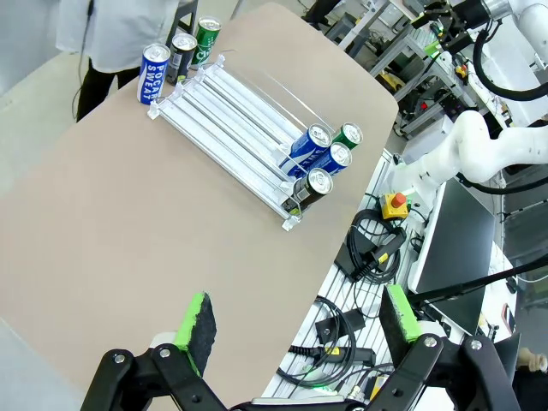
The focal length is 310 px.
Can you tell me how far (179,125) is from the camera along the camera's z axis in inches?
23.52

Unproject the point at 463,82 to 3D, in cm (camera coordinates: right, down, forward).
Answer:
(144.6, -96.7, 191.4)

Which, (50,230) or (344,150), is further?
(344,150)

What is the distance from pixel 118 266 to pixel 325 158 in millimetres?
421

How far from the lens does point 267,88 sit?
750 mm

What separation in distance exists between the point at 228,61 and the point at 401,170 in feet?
2.243

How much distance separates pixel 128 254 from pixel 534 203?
12.361 feet

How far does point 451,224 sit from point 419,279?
0.969ft

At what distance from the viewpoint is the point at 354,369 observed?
716 millimetres

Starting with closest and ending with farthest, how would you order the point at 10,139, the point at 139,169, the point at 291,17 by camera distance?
the point at 139,169 → the point at 291,17 → the point at 10,139

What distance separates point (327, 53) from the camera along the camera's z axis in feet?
3.065

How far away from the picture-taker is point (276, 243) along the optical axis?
0.613 m

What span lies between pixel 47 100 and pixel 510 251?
4125 mm

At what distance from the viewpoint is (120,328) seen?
43.7 centimetres

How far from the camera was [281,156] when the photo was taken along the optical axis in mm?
680

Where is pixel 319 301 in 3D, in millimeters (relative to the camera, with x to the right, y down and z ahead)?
(117, 234, 757)

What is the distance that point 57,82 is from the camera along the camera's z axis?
137.3 centimetres

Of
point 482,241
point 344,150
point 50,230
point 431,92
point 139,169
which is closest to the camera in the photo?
point 50,230

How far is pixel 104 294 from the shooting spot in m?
0.443

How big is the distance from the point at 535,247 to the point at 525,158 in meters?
2.688

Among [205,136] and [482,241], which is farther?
[482,241]

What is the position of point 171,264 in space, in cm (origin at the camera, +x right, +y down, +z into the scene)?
(-17.6, 9.4, 51.1)
